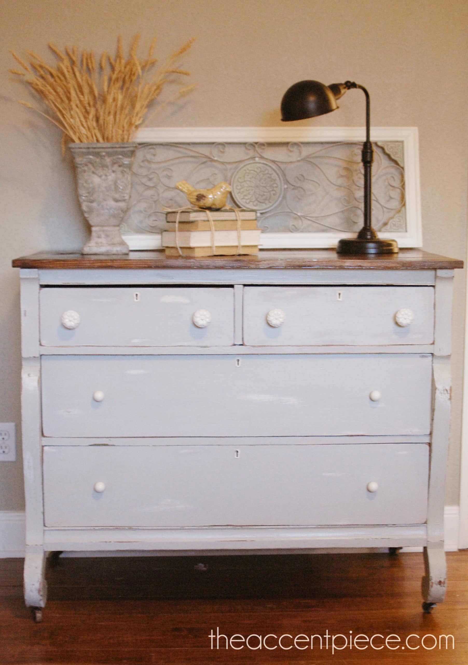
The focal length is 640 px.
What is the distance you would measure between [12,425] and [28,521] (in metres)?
0.51

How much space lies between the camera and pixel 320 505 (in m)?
1.68

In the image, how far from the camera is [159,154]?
78.9 inches

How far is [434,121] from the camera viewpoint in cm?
203

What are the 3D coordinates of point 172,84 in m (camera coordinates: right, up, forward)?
(-0.19, 0.77, 1.99)

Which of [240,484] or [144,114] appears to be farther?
[144,114]

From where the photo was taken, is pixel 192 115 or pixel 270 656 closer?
pixel 270 656

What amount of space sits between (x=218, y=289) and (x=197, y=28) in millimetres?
895

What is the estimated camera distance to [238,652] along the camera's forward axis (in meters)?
1.61

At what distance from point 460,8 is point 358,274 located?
3.29 feet

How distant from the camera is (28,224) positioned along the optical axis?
6.66ft

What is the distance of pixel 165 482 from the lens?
5.47 feet

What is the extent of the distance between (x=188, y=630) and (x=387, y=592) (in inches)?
23.5

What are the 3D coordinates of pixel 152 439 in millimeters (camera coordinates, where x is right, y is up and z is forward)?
(-209, -276, 1657)

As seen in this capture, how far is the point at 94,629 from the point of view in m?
1.69

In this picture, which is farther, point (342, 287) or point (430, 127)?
point (430, 127)

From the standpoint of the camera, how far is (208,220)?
1.69 m

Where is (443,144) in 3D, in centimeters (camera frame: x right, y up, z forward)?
(66, 60, 204)

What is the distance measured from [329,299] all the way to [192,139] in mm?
733

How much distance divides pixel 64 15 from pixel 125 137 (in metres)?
0.45

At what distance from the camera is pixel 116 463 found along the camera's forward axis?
166 centimetres
